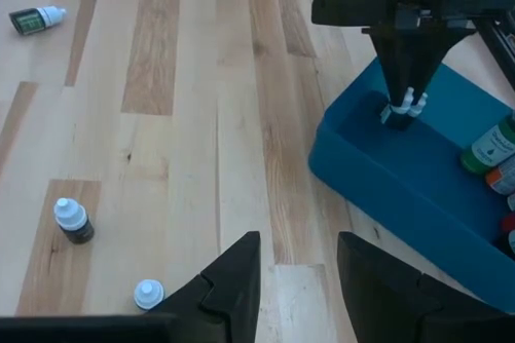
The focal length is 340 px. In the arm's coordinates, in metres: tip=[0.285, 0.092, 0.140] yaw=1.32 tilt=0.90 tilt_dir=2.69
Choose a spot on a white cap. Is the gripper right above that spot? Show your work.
White cap: at (148, 292)
Where the gripper would land: (226, 316)
Gap right in the image ≈ -0.054 m
Gap up in the image ≈ 0.005 m
Image right, in the arm's axes = (cos(yaw), sin(yaw)) = (cos(1.32), sin(1.32)) = (0.248, 0.969)
Image up, in the arm's axes = (-sin(yaw), cos(yaw)) = (-0.969, 0.248)
Move = gap right × image right + gap up × image up = -0.054 × (0.248, 0.969) + 0.005 × (-0.969, 0.248) = (-0.018, -0.051) m
Target = tip + move = (0.285, 0.092) + (-0.018, -0.051) = (0.267, 0.041) m
Length of the move = √((-0.018)² + (-0.051)²) = 0.054 m
Lined up (within 0.02 m)? 0.054 ≥ 0.02, so no
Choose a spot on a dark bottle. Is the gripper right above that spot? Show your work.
Dark bottle: at (71, 216)
Where the gripper would land: (226, 316)
Gap right in the image ≈ -0.109 m
Gap up in the image ≈ 0.051 m
Image right, in the arm's axes = (cos(yaw), sin(yaw)) = (cos(1.32), sin(1.32)) = (0.248, 0.969)
Image up, in the arm's axes = (-sin(yaw), cos(yaw)) = (-0.969, 0.248)
Move = gap right × image right + gap up × image up = -0.109 × (0.248, 0.969) + 0.051 × (-0.969, 0.248) = (-0.076, -0.093) m
Target = tip + move = (0.285, 0.092) + (-0.076, -0.093) = (0.209, -0.001) m
Length of the move = √((-0.076)² + (-0.093)²) = 0.120 m
Lined up (within 0.02 m)? 0.120 ≥ 0.02, so no
